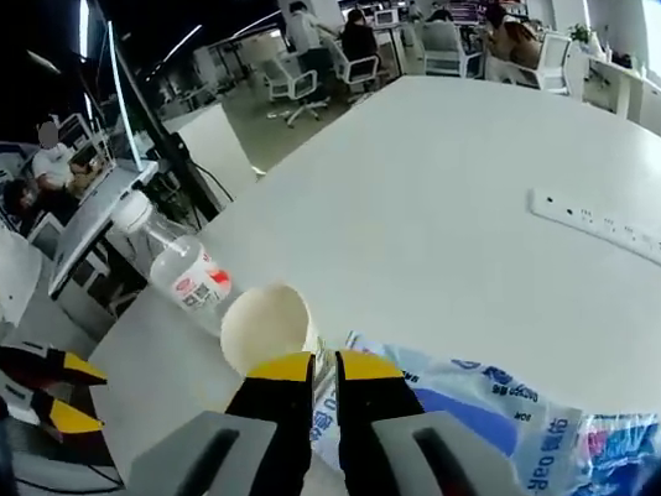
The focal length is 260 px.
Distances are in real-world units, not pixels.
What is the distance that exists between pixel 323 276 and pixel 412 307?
10.0 cm

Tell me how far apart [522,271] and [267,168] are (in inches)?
85.17

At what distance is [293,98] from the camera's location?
243.1 cm

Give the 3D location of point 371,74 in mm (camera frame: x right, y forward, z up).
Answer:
(430, 2142, 1695)

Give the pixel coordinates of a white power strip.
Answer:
[603, 228]

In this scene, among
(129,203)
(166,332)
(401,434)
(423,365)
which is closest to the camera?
(401,434)

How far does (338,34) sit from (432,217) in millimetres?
2965

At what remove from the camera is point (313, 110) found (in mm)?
2804

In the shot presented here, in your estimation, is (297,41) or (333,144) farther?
(297,41)

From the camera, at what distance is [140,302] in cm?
33.0

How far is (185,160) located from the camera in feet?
1.456

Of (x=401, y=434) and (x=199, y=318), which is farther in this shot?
(x=199, y=318)

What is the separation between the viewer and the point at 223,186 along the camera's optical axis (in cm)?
172.9

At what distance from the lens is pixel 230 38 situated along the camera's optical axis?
139.94 inches

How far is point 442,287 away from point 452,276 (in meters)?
0.016

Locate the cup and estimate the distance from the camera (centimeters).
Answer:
(267, 327), 17.7 centimeters

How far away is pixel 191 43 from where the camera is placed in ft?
10.952

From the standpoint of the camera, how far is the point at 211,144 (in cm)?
155.0

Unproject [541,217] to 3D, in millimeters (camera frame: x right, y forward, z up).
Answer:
(255, 237, 33)

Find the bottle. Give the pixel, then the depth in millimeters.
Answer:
(175,261), 168 millimeters
